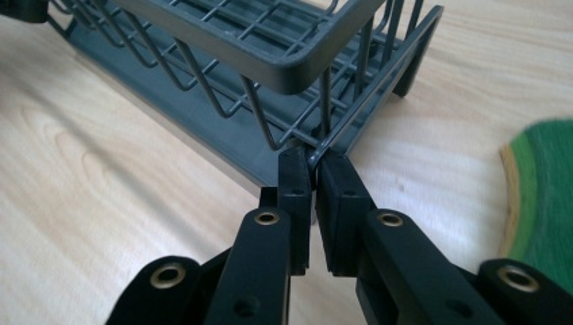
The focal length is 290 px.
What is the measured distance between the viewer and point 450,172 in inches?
5.81

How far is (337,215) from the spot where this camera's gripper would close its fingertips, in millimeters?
38

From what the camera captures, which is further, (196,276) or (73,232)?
(73,232)

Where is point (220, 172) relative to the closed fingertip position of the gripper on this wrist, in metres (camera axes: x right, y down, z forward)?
(-0.045, -0.001, 0.052)

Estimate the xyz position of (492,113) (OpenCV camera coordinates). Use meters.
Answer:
(0.113, -0.027, 0.159)

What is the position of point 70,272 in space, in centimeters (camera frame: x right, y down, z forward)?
(-11.2, 5.8, 15.2)

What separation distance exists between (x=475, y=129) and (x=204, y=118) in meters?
0.148

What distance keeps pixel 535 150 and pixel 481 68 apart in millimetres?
71

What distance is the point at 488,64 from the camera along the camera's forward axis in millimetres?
173

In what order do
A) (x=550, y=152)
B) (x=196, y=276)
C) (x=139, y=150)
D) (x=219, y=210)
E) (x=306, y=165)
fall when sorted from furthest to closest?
(x=139, y=150)
(x=219, y=210)
(x=550, y=152)
(x=306, y=165)
(x=196, y=276)

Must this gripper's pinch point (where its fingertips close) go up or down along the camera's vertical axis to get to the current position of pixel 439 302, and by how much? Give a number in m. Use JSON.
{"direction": "down", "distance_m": 0.016}

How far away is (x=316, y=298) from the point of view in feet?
0.430

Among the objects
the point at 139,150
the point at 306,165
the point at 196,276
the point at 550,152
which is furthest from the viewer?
the point at 139,150

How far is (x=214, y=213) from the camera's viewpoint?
155mm

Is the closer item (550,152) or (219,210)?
(550,152)

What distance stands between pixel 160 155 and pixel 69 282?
0.079m

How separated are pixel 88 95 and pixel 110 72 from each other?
0.090 feet

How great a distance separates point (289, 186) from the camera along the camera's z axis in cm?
8.1

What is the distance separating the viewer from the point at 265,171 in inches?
5.58

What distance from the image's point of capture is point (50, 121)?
20.0 centimetres

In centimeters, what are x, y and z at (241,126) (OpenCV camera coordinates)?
(-2.5, -1.9, 16.1)

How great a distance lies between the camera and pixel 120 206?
16.4 centimetres

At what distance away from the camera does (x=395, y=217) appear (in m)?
0.072

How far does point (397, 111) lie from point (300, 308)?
4.55 inches

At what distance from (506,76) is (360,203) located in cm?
15.5

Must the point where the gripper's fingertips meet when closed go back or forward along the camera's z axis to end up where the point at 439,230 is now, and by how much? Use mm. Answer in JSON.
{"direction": "forward", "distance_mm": 24}

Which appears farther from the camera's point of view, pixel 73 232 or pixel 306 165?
pixel 73 232
